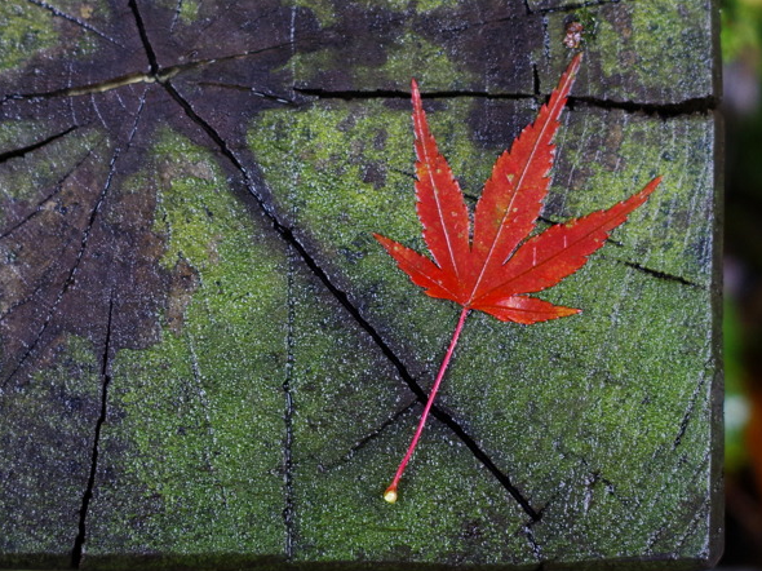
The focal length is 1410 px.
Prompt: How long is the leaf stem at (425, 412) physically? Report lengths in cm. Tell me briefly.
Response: Estimated 3.0 centimetres.

